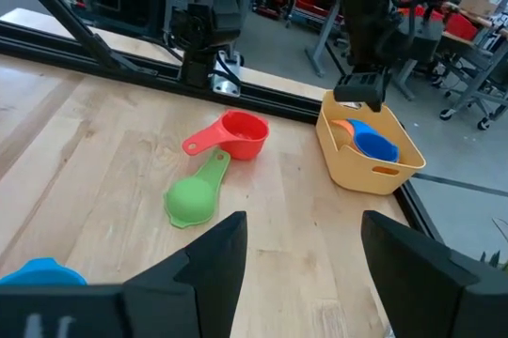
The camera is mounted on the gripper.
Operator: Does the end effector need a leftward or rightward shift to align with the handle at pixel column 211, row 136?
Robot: Left
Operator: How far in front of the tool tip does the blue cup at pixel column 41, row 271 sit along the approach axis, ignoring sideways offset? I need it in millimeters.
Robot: 95 mm
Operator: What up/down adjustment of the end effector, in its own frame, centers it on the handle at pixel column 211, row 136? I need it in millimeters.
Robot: Down 46 mm
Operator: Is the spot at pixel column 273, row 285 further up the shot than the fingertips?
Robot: No
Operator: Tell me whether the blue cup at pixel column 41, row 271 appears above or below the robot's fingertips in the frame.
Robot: Below
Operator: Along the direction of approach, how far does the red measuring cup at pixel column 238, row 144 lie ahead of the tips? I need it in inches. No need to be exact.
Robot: 13 in
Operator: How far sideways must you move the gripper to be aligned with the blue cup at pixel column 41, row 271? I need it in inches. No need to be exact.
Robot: Left 7 in
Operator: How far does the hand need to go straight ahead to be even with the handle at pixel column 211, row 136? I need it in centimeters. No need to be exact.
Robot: 31 cm
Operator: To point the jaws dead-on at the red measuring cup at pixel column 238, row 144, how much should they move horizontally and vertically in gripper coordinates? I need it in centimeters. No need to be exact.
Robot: Left 6 cm; down 6 cm
